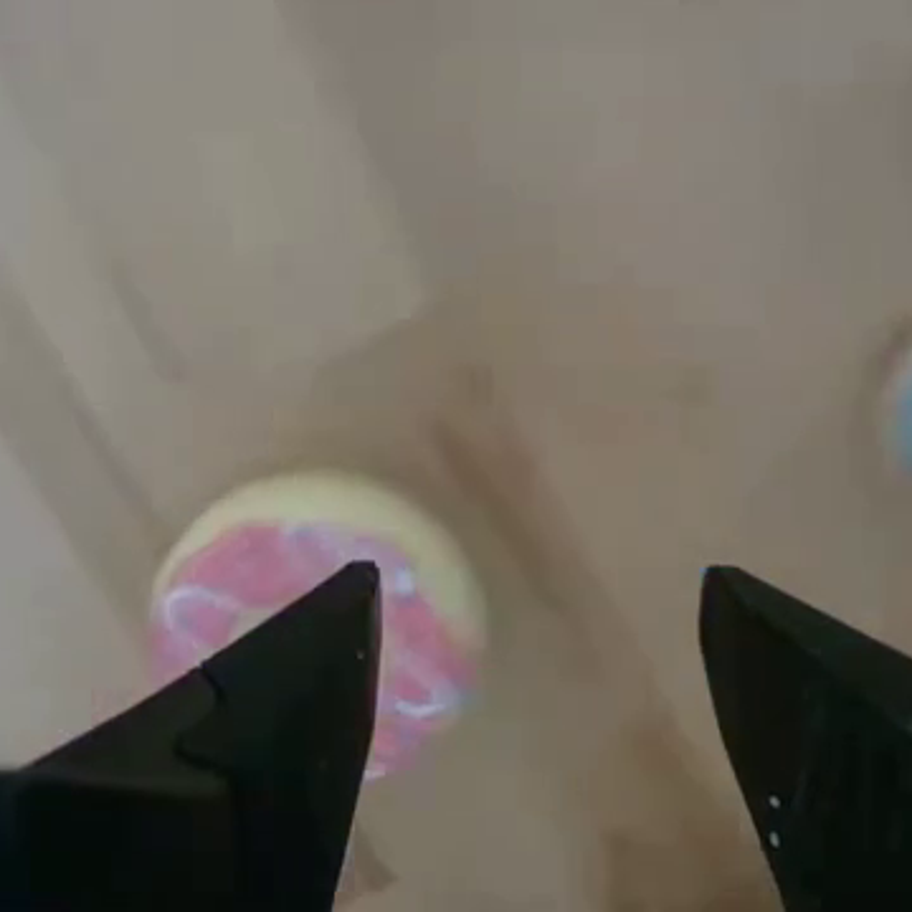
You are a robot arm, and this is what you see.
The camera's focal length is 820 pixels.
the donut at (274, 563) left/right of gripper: left
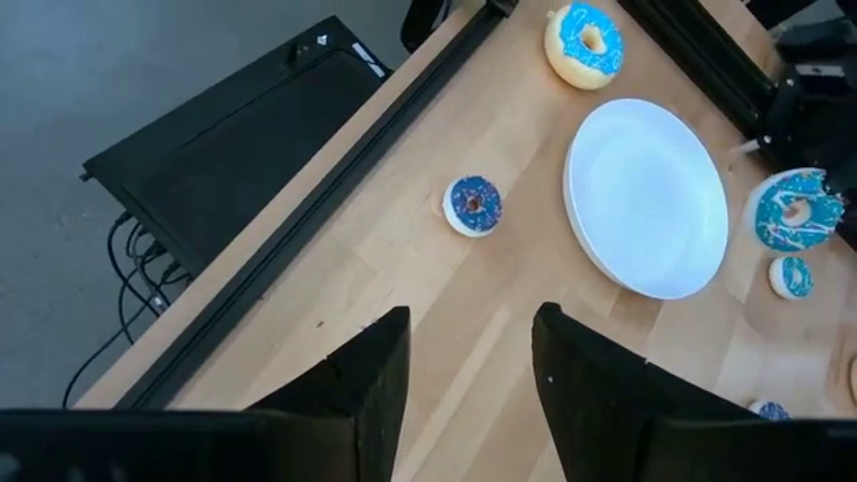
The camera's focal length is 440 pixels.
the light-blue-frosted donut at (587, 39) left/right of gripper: right
